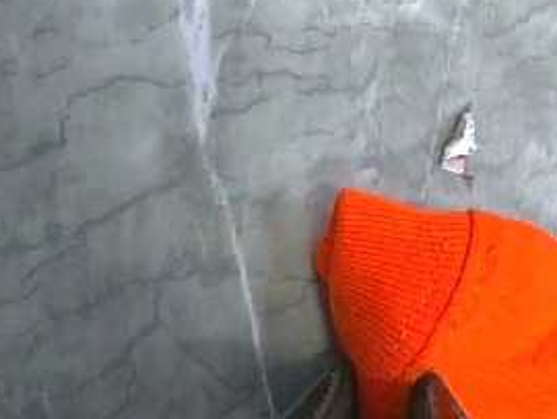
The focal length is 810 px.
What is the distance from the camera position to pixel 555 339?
0.537 ft

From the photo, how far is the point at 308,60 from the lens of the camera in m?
0.15

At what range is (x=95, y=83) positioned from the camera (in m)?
0.13

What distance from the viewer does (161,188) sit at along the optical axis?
0.13m

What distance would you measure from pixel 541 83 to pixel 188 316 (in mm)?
100

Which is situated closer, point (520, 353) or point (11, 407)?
point (11, 407)

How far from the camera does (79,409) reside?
0.410ft

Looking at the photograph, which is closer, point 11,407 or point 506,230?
point 11,407

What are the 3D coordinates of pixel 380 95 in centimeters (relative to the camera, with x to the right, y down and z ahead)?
(2.0, -2.2, 15.6)

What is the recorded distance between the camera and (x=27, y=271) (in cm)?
12.1

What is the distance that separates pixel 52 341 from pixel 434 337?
0.07m

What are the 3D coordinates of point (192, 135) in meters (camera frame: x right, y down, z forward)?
(-0.013, -0.012, 0.135)

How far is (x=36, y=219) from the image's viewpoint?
12.2 centimetres

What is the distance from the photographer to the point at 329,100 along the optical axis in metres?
0.15

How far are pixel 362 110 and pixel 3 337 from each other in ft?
0.24

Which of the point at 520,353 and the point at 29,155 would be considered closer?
the point at 29,155

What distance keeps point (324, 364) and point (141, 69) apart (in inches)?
2.39

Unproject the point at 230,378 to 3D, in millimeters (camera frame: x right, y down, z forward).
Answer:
(-8, 29, 139)

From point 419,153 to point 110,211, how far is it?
64mm

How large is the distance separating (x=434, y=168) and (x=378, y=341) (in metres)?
0.04

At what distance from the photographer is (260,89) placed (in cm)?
14.2
